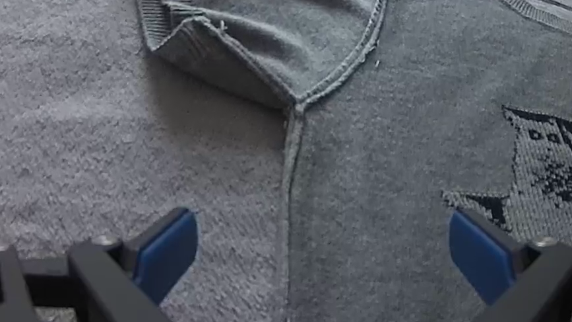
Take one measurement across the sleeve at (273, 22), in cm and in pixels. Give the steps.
Actual size ≈ 14.3 cm
Edges: (140, 17), (379, 26)
Apparent size = sqrt((379 - 140)^2 + (26 - 17)^2) = 239 px
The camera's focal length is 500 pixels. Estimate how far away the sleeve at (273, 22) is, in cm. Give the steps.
Distance from the camera = focal length * actual size / apparent size = 500 * 14.3 / 239 = 29.9 cm
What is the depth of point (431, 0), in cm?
35.0
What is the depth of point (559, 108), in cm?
29.7
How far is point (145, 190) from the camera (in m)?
0.189
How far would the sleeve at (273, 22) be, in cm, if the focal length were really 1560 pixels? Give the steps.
Distance from the camera = focal length * actual size / apparent size = 1560 * 14.3 / 239 = 93.3 cm
